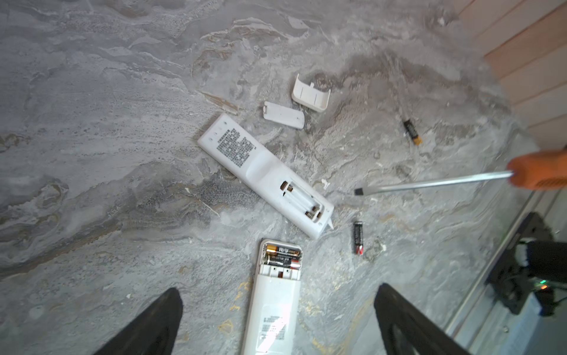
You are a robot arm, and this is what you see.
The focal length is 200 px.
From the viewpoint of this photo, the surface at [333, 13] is 346 mm away.
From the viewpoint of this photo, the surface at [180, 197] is 226 mm away.
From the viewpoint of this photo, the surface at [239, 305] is 223 mm away.
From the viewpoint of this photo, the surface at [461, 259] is 327 mm away.
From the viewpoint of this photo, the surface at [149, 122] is 231 mm away.
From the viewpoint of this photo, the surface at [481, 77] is 439 mm away.
